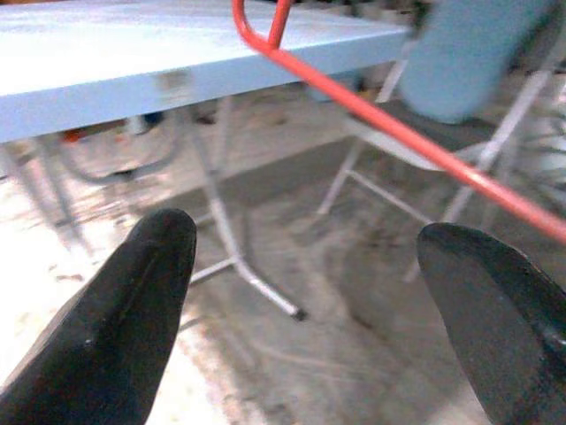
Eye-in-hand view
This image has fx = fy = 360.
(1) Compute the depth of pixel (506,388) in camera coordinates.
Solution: 6.6 centimeters
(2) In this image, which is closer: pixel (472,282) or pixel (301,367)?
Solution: pixel (472,282)
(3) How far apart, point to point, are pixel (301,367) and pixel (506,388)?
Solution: 86.3 centimeters
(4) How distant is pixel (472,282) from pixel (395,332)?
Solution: 93.0 centimeters
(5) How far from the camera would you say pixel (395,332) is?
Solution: 92.0 centimeters
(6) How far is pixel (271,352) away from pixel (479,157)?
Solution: 73.8 centimeters
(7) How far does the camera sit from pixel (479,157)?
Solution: 94.0 centimeters
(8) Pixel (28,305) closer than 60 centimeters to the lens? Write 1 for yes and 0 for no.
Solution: 0
